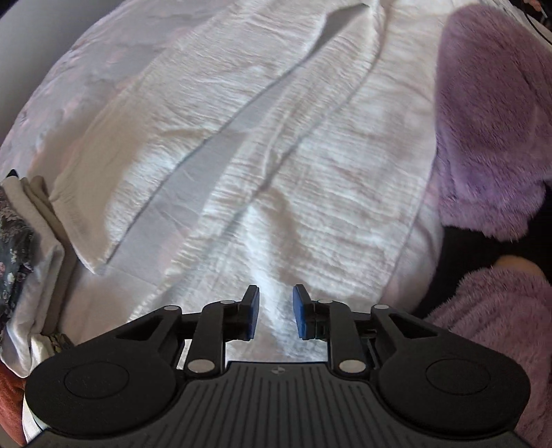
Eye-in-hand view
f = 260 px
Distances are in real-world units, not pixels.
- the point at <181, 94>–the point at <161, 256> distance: 231 millimeters.
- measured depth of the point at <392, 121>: 240 millimeters.
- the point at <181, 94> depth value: 314 millimeters.
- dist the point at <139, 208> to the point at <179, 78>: 215 millimeters.
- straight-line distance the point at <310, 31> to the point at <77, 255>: 478 millimeters.
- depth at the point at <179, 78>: 328 millimeters.
